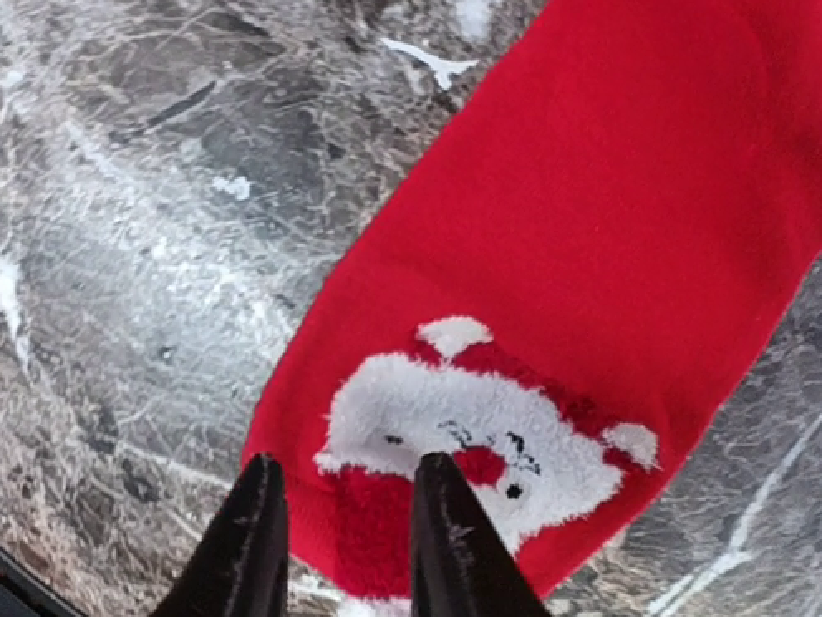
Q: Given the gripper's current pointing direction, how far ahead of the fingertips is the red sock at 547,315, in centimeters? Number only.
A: 2.9
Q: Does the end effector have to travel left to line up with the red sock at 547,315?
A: No.
